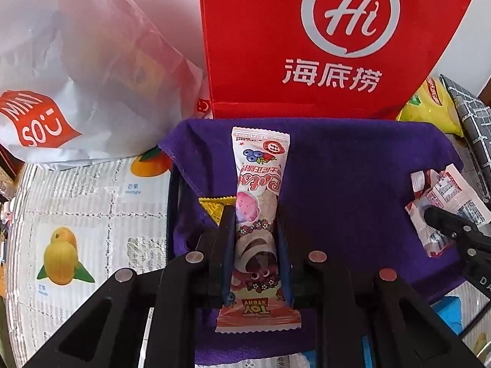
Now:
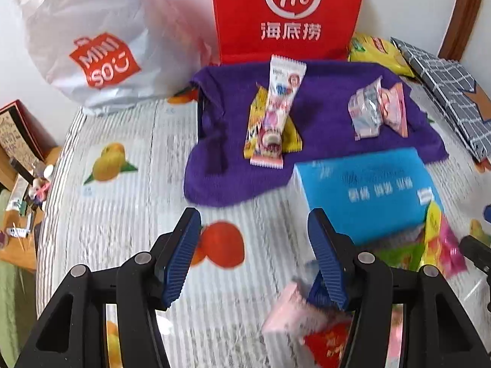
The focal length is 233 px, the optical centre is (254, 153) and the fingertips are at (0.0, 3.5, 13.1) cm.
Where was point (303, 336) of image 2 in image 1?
out of view
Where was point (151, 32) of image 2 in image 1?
[79, 83]
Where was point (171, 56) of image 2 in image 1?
[126, 109]
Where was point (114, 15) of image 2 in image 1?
[10, 62]
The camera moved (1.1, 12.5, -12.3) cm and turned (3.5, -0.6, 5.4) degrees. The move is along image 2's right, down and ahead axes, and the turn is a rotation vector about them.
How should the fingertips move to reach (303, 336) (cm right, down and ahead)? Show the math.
In image 1: out of view, so can't triangulate
Estimated depth ≈ 14.9 cm
Right of the camera ≈ 4.2 cm
Down from the camera ≈ 15.4 cm
Offset = (right, down, depth) - fingertips = (4.2, 15.4, 14.9) - (0.0, 3.5, 13.1) = (4.2, 11.9, 1.8) cm
Between the fingers? no
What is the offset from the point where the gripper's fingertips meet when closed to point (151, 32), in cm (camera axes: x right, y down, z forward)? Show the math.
In image 1: (79, 83)
Lens distortion: too large to triangulate
Estimated depth ≈ 24.7 cm
Right of the camera ≈ -13.2 cm
Down from the camera ≈ -15.5 cm
Offset = (right, down, depth) - fingertips = (-13.2, -15.5, 24.7) - (0.0, 3.5, 13.1) = (-13.2, -19.0, 11.6) cm
Between the fingers? no
